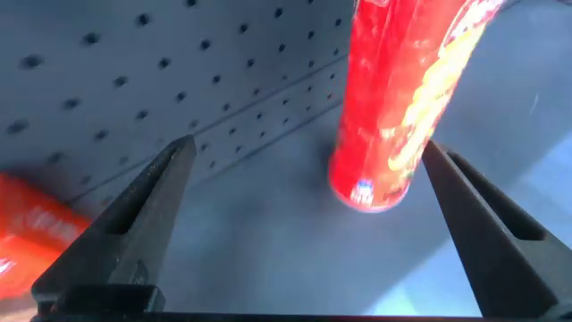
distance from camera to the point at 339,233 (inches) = 8.7
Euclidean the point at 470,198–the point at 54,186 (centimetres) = 20.7
